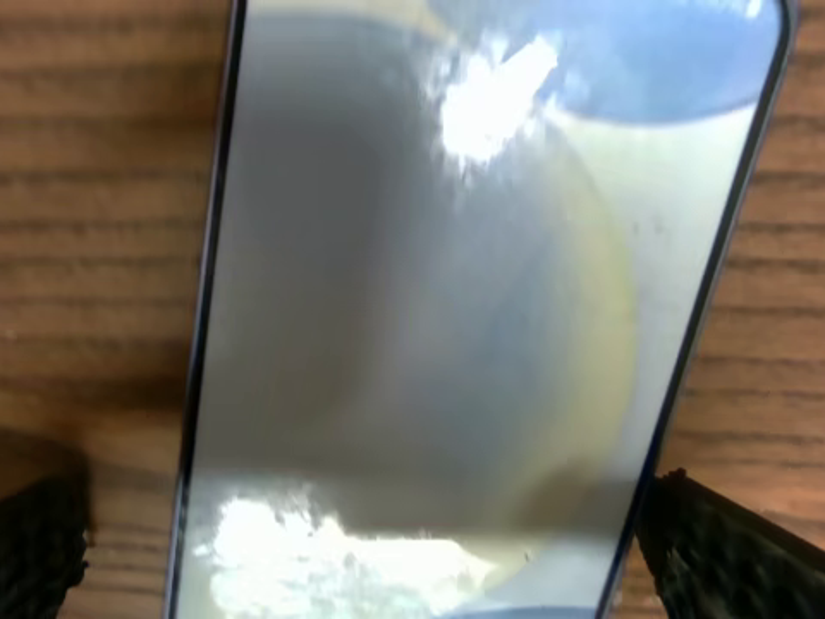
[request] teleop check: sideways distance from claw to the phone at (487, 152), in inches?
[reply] Right 0.9 in
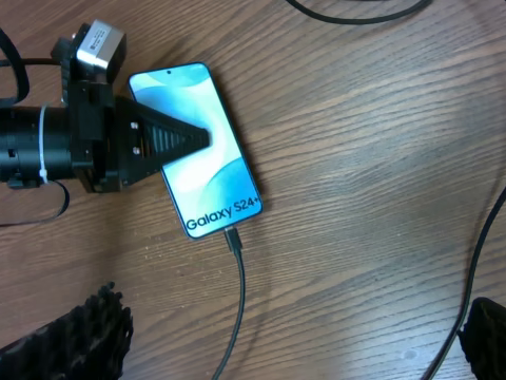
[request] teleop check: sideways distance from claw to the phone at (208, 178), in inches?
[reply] Left 3.6 in
